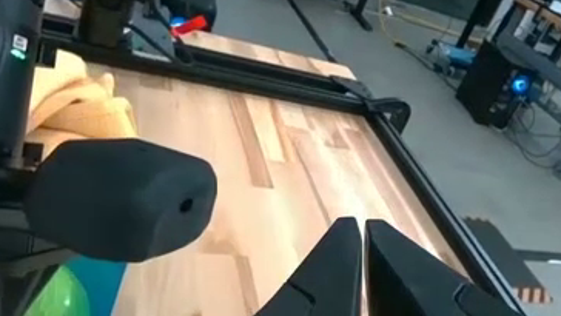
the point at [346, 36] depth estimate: 13 ft
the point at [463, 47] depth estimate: 14 ft
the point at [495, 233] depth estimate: 7 ft
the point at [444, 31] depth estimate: 16 ft
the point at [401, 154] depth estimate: 2 ft
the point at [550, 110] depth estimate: 11 ft
